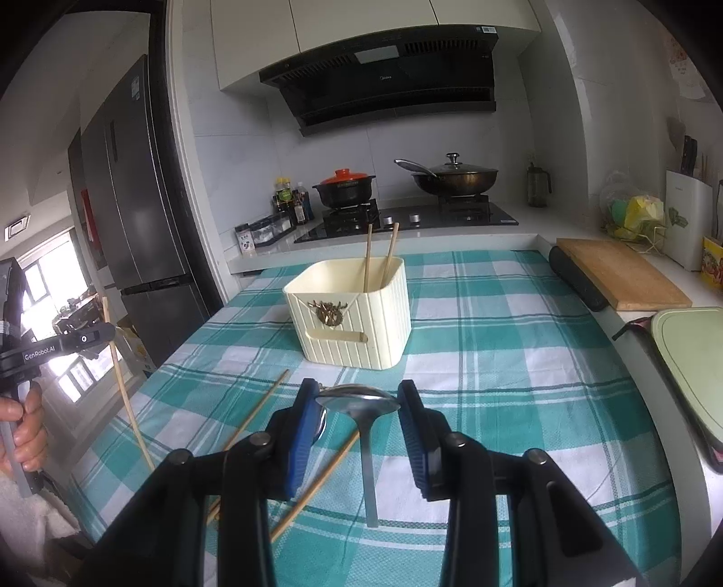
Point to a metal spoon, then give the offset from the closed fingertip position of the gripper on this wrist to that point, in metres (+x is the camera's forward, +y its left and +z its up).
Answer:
(359, 399), offset (-0.016, 0.000, 0.000)

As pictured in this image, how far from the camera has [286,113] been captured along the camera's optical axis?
3.678ft

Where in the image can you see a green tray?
[691, 356]

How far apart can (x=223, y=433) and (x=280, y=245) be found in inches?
30.40

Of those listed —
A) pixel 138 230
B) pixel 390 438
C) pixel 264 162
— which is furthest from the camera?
pixel 264 162

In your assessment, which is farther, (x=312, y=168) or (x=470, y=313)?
(x=312, y=168)

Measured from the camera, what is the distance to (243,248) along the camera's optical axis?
0.960 meters

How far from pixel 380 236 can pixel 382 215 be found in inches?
12.78

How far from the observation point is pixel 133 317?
51.51 inches

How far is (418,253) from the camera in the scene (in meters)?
0.755

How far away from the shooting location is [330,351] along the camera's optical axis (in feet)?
1.353

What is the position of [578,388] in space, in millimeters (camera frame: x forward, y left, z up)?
(269, -290, -100)

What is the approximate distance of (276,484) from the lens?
0.062 meters

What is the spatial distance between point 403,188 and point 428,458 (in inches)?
51.73

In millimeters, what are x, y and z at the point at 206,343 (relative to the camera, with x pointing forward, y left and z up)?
(552, 336, -70)

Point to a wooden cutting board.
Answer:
(619, 278)

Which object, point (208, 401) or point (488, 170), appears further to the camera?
point (488, 170)

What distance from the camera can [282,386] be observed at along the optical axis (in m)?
0.404

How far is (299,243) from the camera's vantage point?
0.938 meters

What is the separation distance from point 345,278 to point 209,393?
31.0cm
